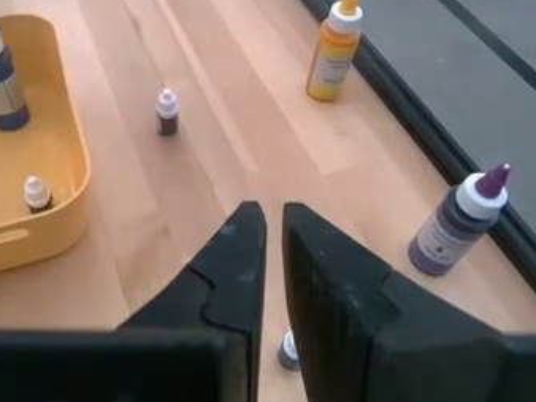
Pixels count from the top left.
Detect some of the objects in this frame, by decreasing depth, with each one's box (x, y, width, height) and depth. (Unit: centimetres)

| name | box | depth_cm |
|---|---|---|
| small white-capped bottle | [155, 89, 24, 48] | 44.1 |
| small white-capped bottle | [24, 175, 28, 40] | 37.5 |
| purple dye bottle | [408, 164, 103, 111] | 32.8 |

